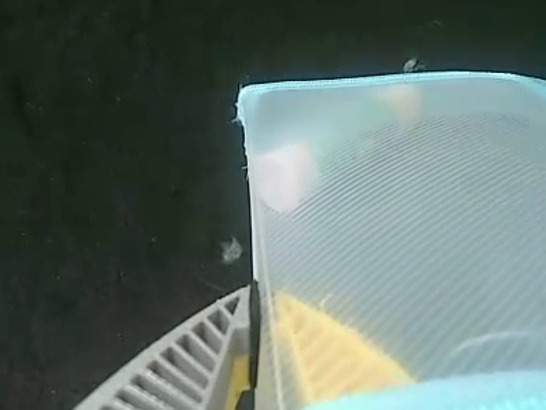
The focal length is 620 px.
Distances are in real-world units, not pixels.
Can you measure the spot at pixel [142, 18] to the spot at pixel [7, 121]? about 7.1 cm
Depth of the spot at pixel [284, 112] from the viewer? about 24.4 cm
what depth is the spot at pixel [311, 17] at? about 27.5 cm
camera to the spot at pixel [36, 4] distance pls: about 28.0 cm
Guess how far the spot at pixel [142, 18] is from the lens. about 27.7 cm
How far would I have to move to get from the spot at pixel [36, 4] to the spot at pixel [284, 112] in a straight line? about 12.2 cm
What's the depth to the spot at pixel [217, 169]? about 27.0 cm
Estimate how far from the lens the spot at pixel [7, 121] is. about 27.3 cm
